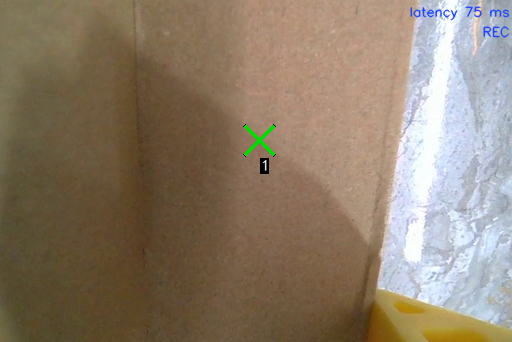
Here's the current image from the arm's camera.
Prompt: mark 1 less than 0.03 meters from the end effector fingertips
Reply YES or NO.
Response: NO.

